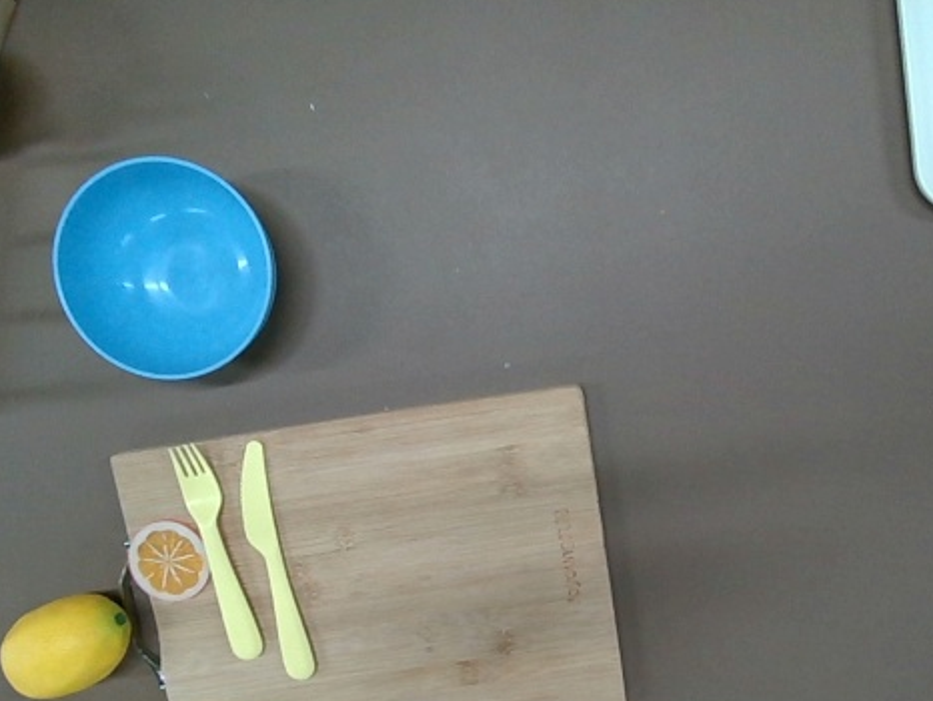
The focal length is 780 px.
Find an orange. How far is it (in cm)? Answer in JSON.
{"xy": [167, 553], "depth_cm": 53.9}
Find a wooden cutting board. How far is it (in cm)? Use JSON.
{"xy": [443, 535], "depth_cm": 54.3}
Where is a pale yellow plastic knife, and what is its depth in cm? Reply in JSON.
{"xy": [255, 495], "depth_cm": 53.5}
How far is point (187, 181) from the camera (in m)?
0.482
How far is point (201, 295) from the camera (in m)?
0.518
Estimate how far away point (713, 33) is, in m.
0.507
